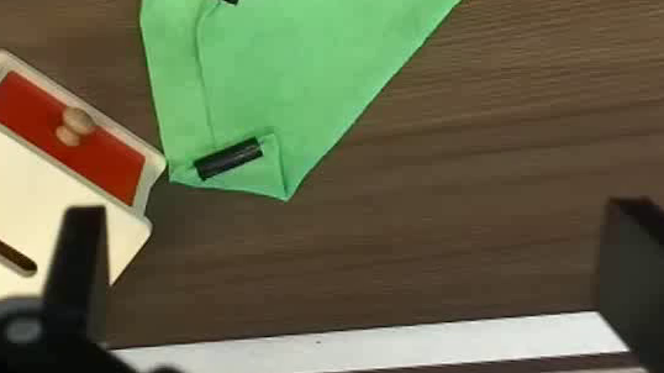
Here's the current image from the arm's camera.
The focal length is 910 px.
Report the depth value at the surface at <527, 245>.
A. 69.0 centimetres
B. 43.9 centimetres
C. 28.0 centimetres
A. 69.0 centimetres
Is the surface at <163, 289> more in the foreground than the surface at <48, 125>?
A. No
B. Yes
A. No
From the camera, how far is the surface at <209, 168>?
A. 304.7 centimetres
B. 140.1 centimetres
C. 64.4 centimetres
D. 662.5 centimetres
C. 64.4 centimetres
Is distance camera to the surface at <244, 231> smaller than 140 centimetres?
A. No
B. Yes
B. Yes
